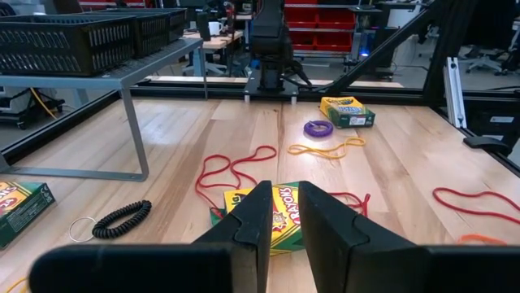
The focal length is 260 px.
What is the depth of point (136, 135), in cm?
32.4
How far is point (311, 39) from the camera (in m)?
3.578
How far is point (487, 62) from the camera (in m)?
3.388
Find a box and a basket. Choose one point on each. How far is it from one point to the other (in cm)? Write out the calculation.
Box: pixel (344, 110), depth ≈ 49.6 cm
Basket: pixel (53, 45), depth ≈ 26.0 cm
Gap in the image plane ≈ 36.4 cm
Depth gap = 49.6 - 26.0 = 23.6 cm
Distance = √(gap in the image plane² + depth gap²) = √(36.4² + 23.6²) = 43.4 cm
